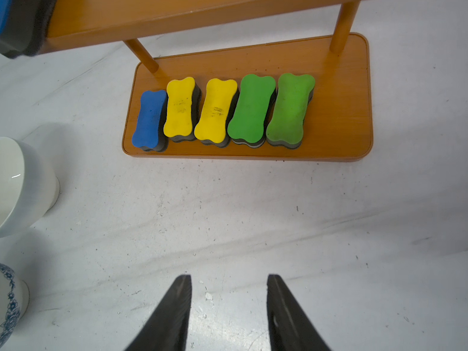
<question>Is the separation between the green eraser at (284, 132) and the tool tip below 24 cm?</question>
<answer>Yes.</answer>
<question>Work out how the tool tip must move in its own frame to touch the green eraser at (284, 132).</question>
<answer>In the gripper's own frame, the offset from the fingertips to the green eraser at (284, 132) is 6 cm to the right, 3 cm up and 14 cm forward.</answer>
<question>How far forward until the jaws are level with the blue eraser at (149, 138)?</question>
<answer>The remaining forward travel before the fingers are even with the blue eraser at (149, 138) is 17 cm.</answer>
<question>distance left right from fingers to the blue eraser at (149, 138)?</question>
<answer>The side offset from the fingertips to the blue eraser at (149, 138) works out to 10 cm to the left.</answer>
